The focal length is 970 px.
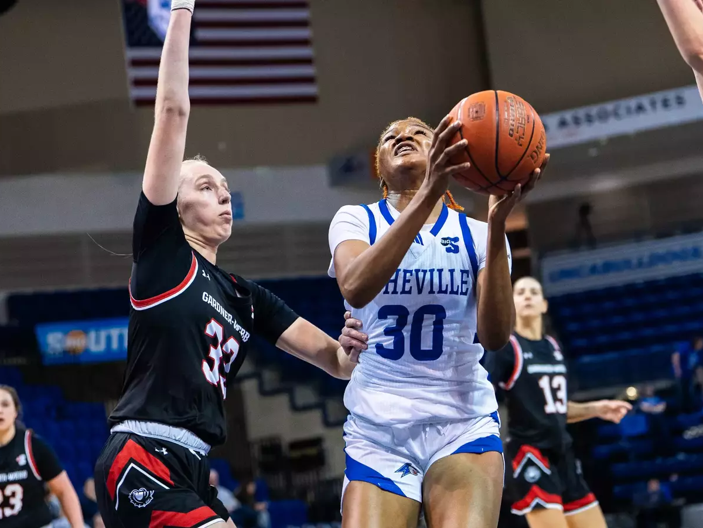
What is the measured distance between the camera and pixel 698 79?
11.0ft

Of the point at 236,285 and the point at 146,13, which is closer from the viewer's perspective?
the point at 236,285

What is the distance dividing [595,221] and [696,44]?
60.4 feet

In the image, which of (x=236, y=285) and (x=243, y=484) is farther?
(x=243, y=484)

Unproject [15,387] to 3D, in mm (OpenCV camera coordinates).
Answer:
(-5397, 1981, 15552)

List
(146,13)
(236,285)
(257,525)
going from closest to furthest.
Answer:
1. (236,285)
2. (257,525)
3. (146,13)

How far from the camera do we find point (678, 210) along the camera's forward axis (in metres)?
20.4

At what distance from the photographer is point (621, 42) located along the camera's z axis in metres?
18.8

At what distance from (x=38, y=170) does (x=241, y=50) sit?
4813 millimetres

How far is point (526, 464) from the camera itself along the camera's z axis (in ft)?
22.2

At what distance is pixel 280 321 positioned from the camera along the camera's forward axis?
12.8 ft

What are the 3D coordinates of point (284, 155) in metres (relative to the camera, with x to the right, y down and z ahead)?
(-1.35, -2.19, 19.43)

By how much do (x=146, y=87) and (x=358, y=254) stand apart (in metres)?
13.0

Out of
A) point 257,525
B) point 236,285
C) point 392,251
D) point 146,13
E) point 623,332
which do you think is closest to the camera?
point 392,251

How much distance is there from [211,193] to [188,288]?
0.47 meters

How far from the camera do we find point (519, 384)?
689 cm

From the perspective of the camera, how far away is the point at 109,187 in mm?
18124

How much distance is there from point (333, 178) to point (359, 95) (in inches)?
82.2

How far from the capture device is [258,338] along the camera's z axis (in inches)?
689

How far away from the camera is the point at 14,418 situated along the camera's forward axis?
690cm

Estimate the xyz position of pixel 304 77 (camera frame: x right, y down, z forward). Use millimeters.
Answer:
(-790, -3127, 16193)

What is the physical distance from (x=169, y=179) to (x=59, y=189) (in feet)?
51.1

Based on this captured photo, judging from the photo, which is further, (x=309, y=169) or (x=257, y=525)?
(x=309, y=169)
